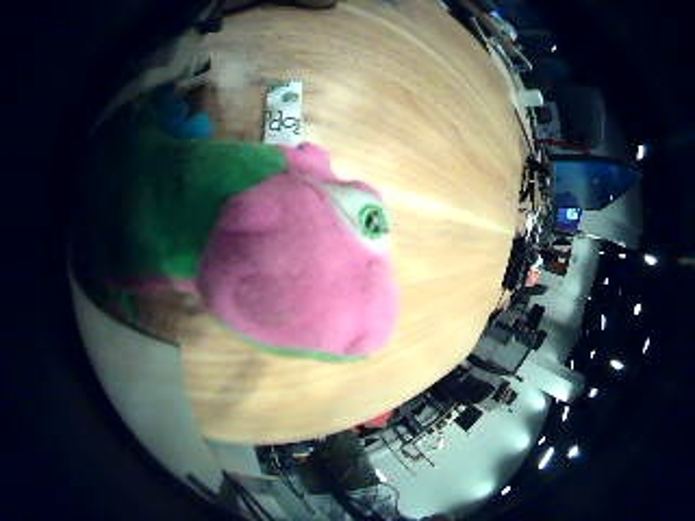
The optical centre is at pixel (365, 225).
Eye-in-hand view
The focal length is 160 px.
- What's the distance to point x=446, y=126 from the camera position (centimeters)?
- 11.2 cm.
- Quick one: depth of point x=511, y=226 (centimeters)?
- 25.4 cm.
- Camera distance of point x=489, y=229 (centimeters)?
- 18.8 cm.
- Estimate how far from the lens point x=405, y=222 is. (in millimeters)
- 110 mm.
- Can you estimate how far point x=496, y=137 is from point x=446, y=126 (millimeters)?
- 141 mm.
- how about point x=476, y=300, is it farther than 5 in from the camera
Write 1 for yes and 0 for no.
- 1
